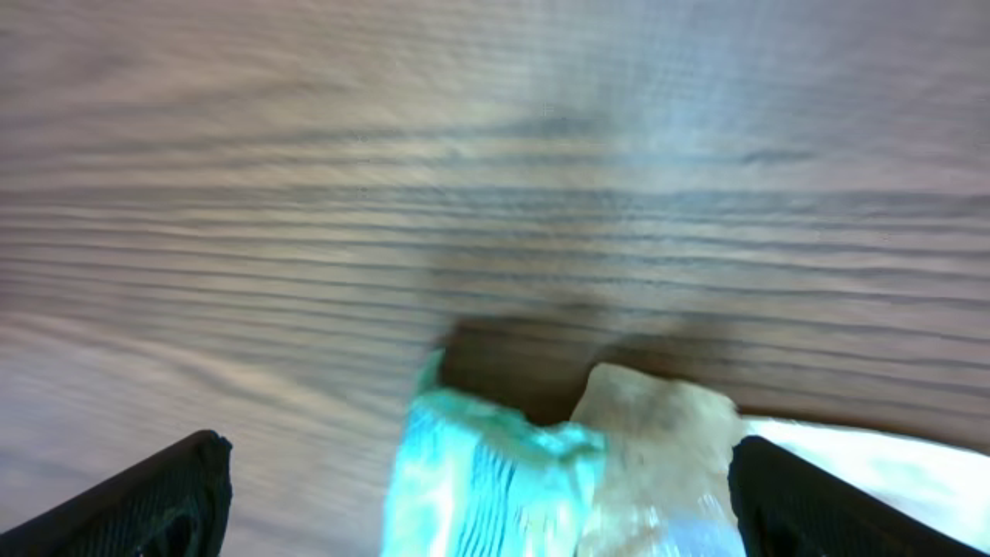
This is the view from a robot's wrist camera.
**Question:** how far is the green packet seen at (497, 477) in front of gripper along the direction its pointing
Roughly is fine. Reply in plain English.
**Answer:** The remaining forward travel before the fingers are even with the green packet seen at (497, 477) is 0.04 meters.

